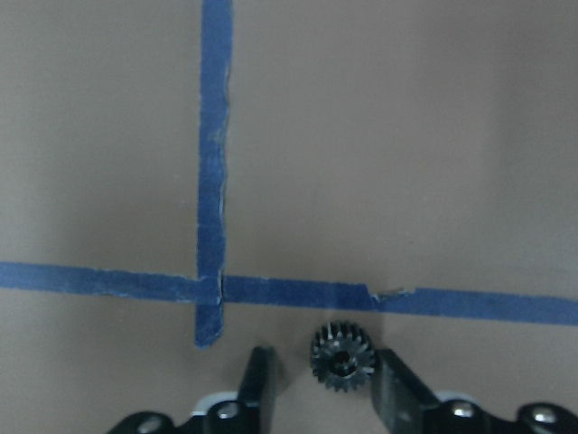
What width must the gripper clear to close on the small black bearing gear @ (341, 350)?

Approximately 22 mm

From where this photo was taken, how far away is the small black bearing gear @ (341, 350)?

Approximately 143 mm

